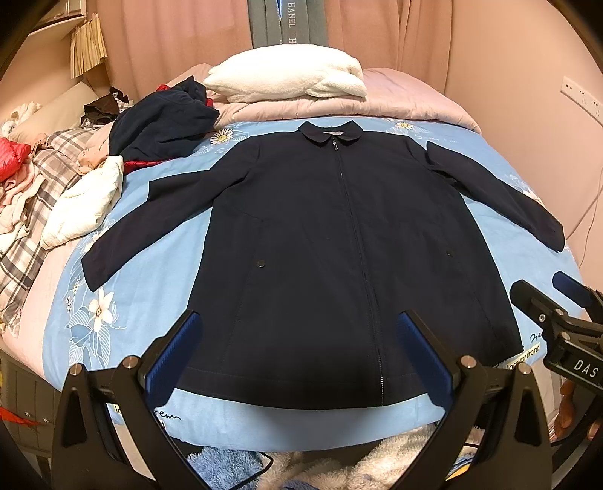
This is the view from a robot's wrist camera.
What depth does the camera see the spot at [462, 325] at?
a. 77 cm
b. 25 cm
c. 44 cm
b.
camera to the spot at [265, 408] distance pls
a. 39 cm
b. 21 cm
b.
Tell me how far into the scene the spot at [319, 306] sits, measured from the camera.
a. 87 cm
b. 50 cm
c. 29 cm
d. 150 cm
c.
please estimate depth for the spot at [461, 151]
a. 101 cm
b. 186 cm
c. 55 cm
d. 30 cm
c.
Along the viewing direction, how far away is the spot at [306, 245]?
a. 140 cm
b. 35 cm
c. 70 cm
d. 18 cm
b.
